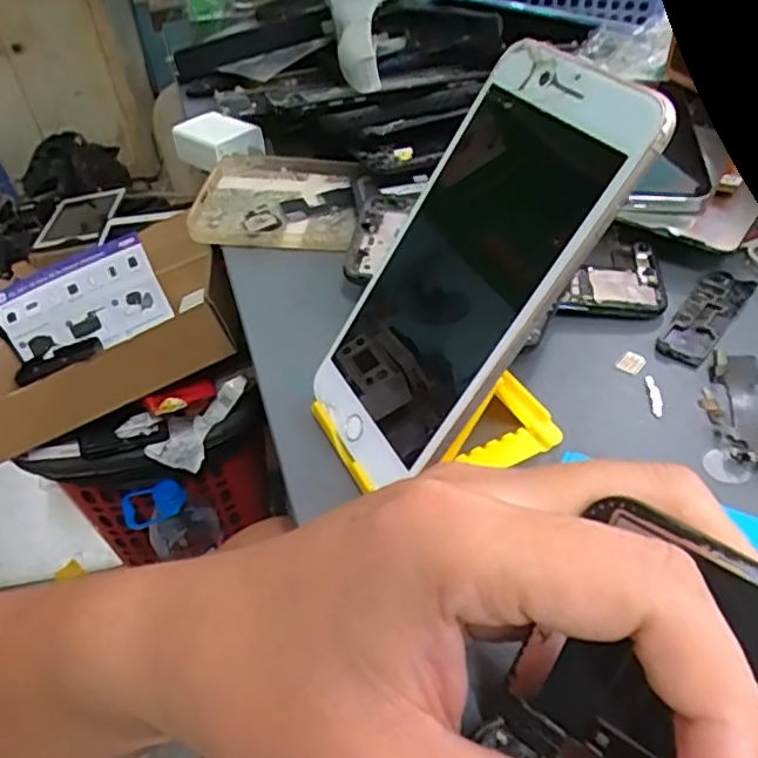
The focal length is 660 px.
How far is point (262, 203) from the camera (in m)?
0.405
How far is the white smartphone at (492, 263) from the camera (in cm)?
23.3
